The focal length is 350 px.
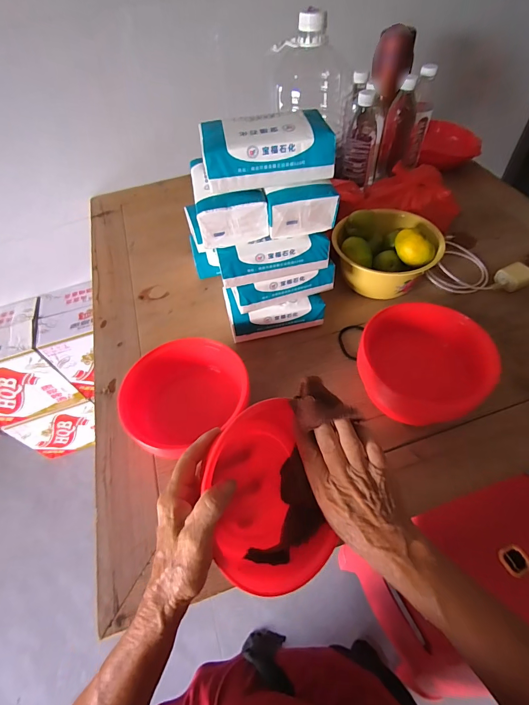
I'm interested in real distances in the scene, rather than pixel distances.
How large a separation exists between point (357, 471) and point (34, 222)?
3.812ft

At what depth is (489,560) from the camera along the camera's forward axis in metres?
0.594

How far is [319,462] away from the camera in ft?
1.104

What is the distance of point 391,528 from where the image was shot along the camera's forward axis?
12.12 inches

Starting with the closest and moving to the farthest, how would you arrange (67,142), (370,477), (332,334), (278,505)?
(370,477) → (278,505) → (332,334) → (67,142)

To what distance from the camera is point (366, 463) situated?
331 mm

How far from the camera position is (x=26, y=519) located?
129.4 centimetres

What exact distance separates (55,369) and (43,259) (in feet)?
1.155

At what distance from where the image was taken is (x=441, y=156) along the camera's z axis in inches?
34.51

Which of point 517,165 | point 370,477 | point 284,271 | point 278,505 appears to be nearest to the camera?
point 370,477

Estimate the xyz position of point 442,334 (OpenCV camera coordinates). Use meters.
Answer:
(0.242, -0.025, 0.474)

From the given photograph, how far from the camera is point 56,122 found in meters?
1.002

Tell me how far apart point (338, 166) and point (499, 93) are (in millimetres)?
784

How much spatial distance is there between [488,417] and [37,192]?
123.5cm

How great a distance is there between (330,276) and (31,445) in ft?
4.409

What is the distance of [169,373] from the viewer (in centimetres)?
48.0

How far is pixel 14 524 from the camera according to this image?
1289 millimetres

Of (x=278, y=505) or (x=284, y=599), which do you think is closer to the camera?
(x=278, y=505)

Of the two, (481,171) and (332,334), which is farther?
(481,171)

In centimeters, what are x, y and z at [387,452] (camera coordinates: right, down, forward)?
(16.8, 13.7, 47.6)

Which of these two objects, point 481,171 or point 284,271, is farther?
point 481,171

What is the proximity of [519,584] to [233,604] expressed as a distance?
82.0 centimetres

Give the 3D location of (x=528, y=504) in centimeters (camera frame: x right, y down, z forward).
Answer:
(45.3, 26.0, 59.7)
